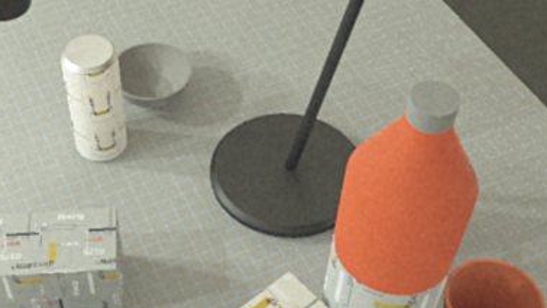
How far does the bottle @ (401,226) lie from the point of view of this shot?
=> 56.5 centimeters
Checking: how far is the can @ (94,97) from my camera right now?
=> 81.1 centimeters
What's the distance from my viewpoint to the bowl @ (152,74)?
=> 96.8 centimeters
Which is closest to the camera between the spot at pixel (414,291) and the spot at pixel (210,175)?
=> the spot at pixel (414,291)
